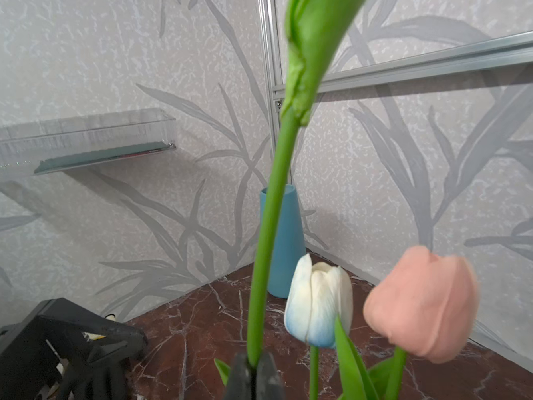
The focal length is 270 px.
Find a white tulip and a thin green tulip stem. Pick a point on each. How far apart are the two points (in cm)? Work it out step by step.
White tulip: at (319, 300), depth ≈ 13.6 cm
Thin green tulip stem: at (399, 357), depth ≈ 11.8 cm
Gap across the image ≈ 3.5 cm
Depth gap = 13.6 - 11.8 = 1.8 cm
Total distance = sqrt(gap across the image^2 + depth gap^2) = sqrt(3.5^2 + 1.8^2) = 3.9 cm
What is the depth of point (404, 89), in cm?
45.1
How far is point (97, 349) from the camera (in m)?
0.223
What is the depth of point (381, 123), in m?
0.503
